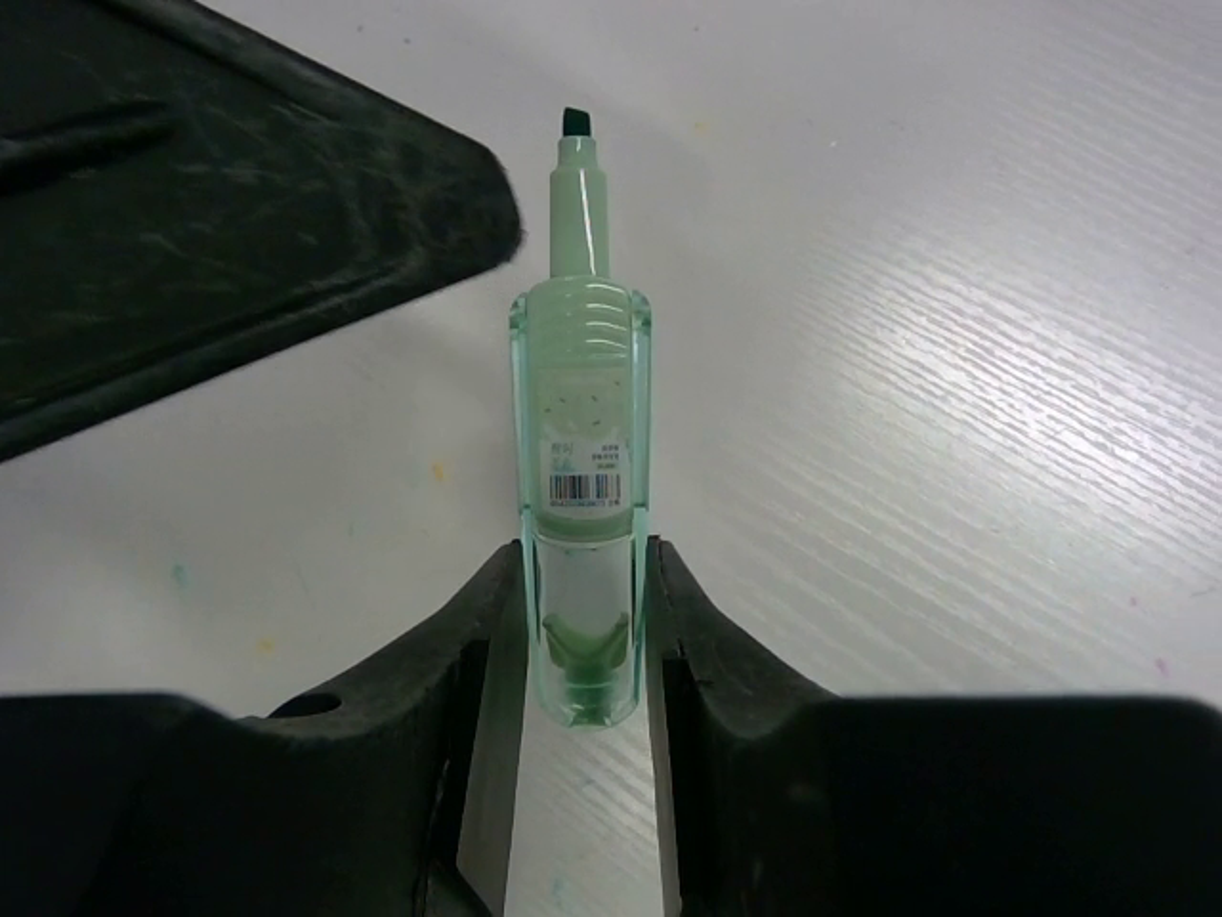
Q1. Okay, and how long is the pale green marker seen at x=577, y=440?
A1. 0.119 m.

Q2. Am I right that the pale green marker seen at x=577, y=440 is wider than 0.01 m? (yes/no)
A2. Yes.

